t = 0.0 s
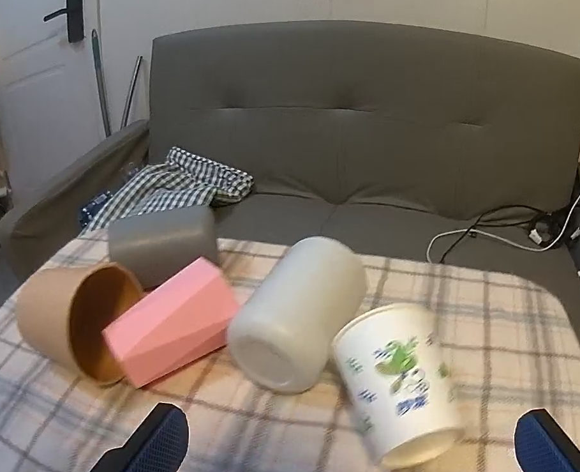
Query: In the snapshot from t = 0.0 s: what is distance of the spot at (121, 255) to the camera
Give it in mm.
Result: 332 millimetres
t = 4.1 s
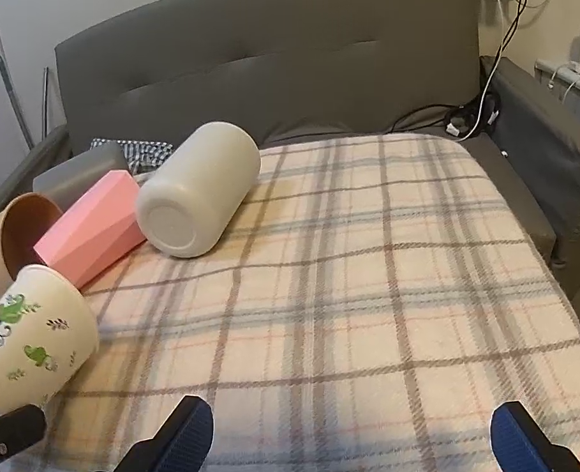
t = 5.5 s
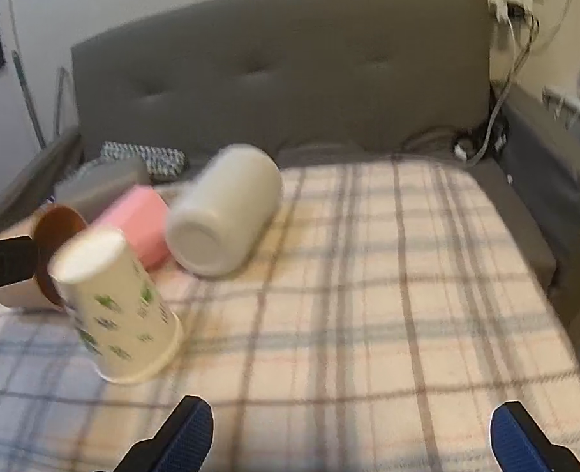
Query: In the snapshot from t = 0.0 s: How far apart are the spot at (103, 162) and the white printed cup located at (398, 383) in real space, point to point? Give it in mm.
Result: 1032 millimetres
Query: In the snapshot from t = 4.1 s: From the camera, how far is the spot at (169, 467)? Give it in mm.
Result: 78 millimetres
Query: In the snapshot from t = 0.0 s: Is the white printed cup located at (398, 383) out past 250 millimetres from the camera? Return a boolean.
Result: false
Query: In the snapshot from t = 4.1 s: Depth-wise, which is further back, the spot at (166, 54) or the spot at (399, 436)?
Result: the spot at (166, 54)
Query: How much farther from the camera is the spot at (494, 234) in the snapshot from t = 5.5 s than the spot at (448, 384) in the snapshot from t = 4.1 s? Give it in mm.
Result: 138 millimetres
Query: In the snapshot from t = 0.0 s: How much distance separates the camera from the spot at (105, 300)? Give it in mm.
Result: 294 millimetres
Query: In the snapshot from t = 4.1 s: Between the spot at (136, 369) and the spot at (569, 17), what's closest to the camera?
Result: the spot at (136, 369)
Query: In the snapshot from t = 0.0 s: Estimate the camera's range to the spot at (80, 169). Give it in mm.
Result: 928 millimetres
